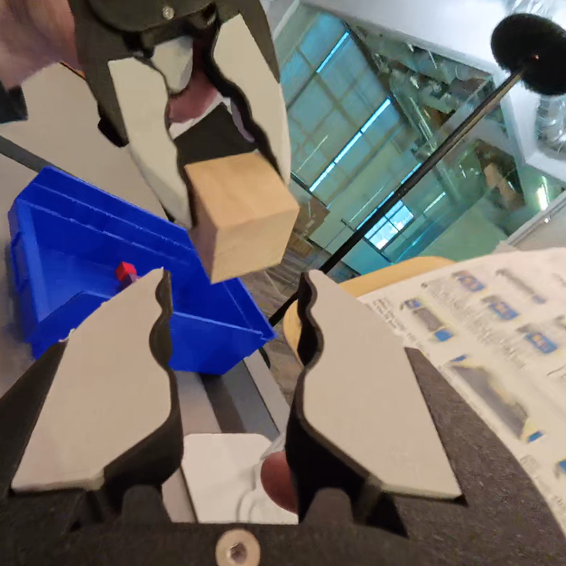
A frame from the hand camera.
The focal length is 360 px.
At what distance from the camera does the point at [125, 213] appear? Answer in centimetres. It's roughly 47.5 centimetres from the lens.
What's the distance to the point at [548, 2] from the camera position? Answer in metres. Roughly 2.682 metres.
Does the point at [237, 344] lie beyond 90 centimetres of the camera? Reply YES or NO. NO
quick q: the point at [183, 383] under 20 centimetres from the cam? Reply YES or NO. NO
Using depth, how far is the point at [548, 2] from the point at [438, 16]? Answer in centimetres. It comes to 97.1 centimetres.
